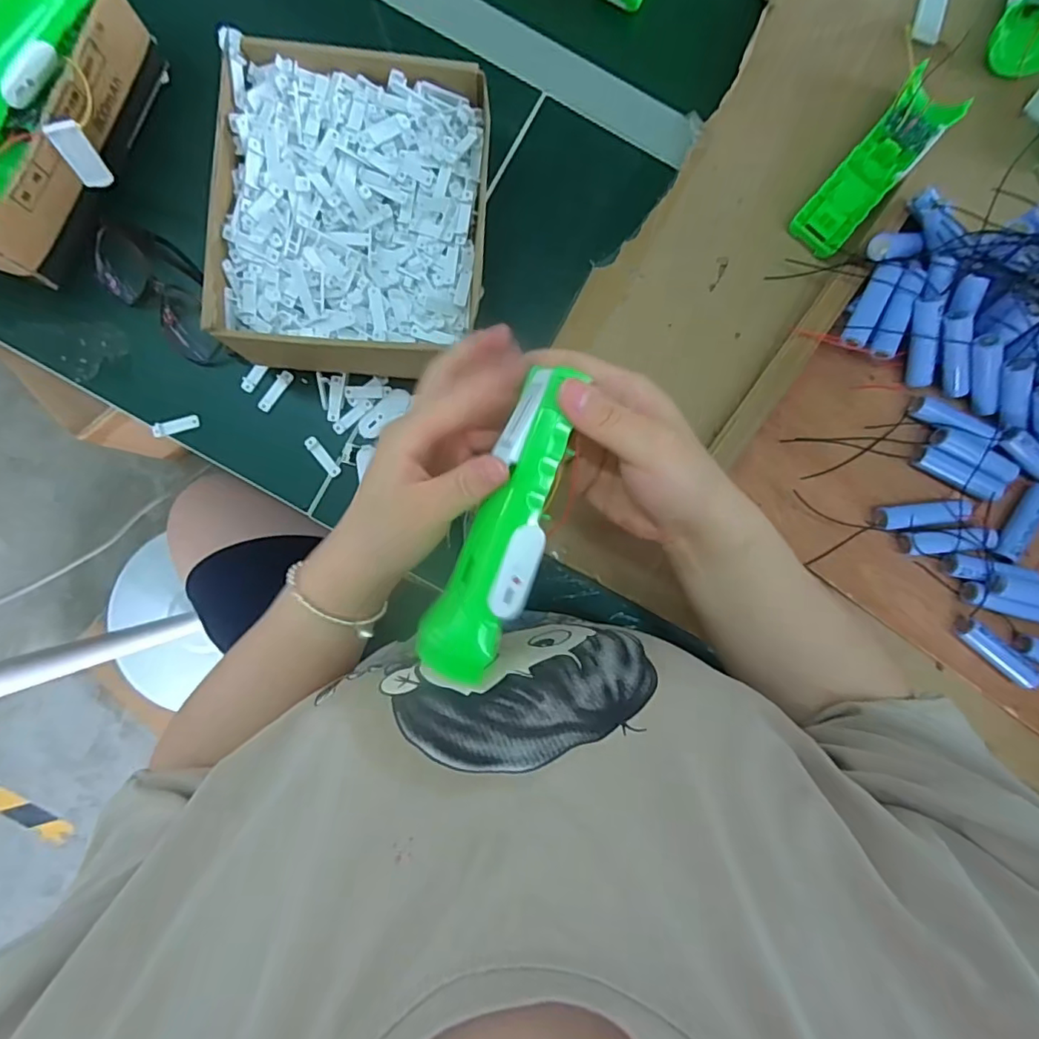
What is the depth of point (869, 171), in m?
0.425
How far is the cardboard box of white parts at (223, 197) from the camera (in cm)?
41.4
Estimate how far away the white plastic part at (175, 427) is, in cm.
44.5
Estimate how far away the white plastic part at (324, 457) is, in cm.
44.6
